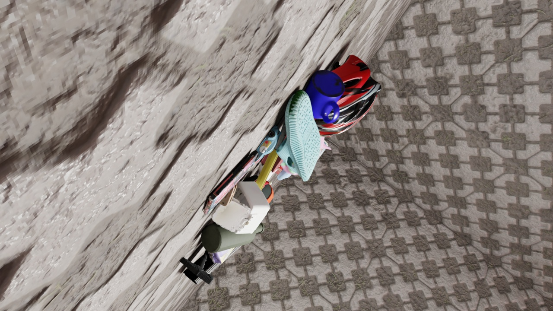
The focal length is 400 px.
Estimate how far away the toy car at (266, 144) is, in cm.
90.8
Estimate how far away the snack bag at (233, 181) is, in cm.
81.2
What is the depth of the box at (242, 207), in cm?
94.8
